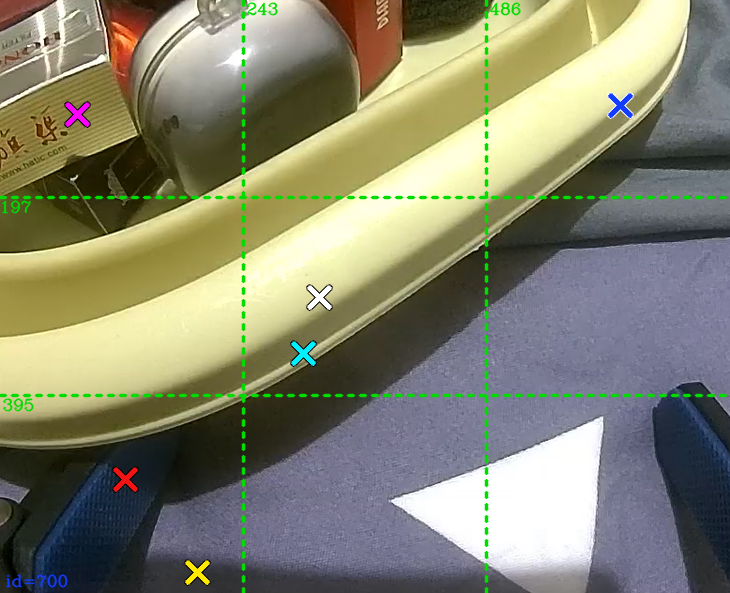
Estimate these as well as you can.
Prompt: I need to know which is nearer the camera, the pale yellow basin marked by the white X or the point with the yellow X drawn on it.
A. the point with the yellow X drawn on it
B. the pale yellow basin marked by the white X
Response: B. the pale yellow basin marked by the white X

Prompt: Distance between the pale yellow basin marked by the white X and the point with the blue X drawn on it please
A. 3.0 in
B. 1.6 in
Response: A. 3.0 in

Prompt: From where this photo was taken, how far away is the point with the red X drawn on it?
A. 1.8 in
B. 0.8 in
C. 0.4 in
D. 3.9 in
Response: D. 3.9 in

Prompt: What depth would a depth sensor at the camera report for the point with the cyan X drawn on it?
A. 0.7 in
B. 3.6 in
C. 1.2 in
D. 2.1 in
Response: B. 3.6 in

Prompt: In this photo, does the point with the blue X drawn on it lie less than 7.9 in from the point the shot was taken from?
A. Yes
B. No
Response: A. Yes

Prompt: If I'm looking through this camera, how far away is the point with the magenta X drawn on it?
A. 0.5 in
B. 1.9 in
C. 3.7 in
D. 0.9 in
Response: C. 3.7 in

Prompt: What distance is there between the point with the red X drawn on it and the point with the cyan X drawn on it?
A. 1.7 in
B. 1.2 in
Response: A. 1.7 in

